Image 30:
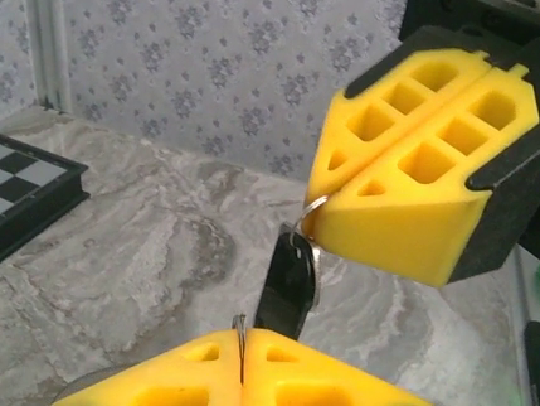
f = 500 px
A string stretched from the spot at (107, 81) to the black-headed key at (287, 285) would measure 75.3 cm.
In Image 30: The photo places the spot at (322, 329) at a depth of 47.9 cm.
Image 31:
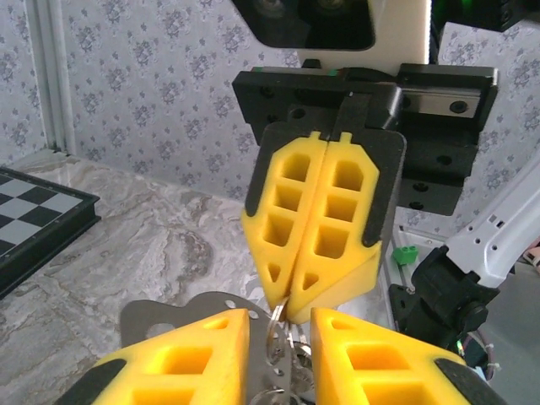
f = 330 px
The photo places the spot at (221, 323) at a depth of 8.1 cm.
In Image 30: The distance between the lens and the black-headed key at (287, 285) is 13.4 cm.
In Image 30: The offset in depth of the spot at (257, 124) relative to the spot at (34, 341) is 33.4 cm.
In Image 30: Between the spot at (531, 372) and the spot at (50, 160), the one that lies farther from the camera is the spot at (50, 160).
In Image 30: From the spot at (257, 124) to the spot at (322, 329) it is 37.0 cm.
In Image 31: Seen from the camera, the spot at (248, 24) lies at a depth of 10.5 cm.
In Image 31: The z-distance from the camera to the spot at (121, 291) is 44.0 cm.
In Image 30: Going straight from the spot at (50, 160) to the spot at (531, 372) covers 54.7 cm.
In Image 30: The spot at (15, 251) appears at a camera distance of 50.0 cm.
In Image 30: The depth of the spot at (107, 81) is 79.7 cm.
